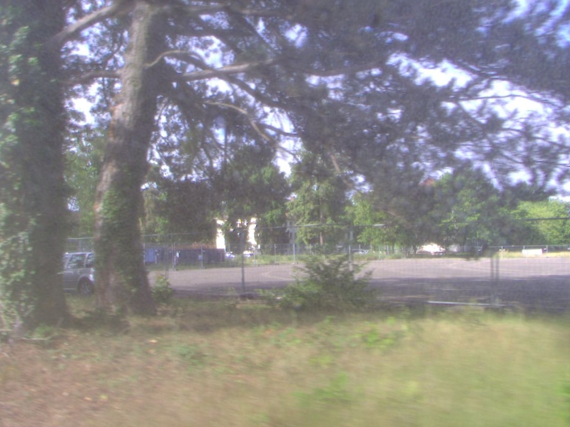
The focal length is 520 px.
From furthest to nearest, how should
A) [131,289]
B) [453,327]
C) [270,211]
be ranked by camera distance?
[270,211]
[131,289]
[453,327]

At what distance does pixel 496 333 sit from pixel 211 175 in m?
10.1

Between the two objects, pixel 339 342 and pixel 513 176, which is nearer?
pixel 339 342

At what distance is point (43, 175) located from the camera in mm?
6726

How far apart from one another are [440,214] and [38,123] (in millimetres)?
7390

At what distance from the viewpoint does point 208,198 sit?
17.0 meters

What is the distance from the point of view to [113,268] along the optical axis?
8.53m

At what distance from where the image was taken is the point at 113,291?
8499mm

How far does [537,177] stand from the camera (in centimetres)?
898

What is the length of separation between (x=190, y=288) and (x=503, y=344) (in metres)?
15.5

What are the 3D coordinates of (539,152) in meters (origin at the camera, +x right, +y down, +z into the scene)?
(4.12, -0.94, 8.59)

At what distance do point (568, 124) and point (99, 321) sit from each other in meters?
7.33

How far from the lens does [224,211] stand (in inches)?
654

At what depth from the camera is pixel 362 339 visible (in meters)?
6.04

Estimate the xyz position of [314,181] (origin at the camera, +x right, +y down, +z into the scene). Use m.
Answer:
(0.83, -0.87, 15.02)

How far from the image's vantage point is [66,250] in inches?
264

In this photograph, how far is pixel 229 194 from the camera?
61.6 ft

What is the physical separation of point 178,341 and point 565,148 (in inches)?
257

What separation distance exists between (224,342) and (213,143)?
8.10m

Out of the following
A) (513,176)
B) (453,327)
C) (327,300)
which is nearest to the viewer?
(453,327)

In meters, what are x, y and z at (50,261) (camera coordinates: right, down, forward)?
(-2.97, 0.59, 6.56)

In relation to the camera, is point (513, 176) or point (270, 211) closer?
point (513, 176)

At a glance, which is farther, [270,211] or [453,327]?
[270,211]
